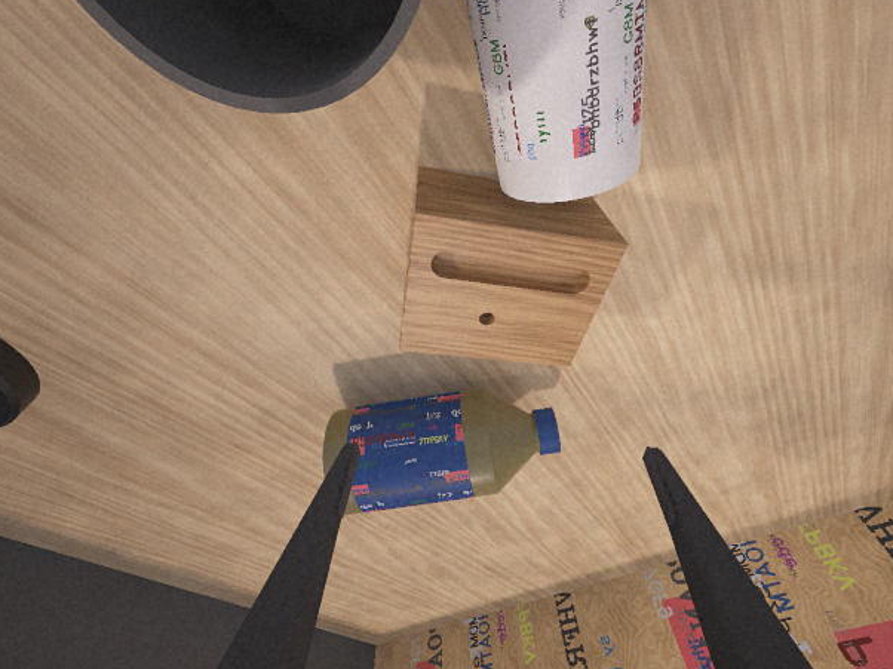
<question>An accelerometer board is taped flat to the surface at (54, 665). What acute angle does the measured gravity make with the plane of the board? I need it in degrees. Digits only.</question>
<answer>0</answer>
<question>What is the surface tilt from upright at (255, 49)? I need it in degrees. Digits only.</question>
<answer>4</answer>
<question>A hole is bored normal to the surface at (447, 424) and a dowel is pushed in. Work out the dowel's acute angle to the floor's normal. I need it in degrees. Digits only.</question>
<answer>76</answer>
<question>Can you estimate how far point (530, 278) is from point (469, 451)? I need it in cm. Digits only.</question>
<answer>11.6</answer>
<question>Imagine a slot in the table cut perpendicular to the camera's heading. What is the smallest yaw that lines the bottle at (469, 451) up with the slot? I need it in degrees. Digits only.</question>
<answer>10</answer>
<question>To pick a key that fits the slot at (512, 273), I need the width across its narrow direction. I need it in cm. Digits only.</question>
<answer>1.3</answer>
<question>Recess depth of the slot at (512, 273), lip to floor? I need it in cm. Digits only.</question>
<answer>0.7</answer>
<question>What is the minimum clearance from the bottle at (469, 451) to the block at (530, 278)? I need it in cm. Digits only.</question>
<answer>5.6</answer>
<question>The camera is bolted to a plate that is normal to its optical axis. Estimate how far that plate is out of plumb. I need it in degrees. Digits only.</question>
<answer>49</answer>
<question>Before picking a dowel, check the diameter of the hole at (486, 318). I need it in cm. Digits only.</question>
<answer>0.8</answer>
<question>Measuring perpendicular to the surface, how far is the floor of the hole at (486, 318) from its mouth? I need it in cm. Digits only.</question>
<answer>0.8</answer>
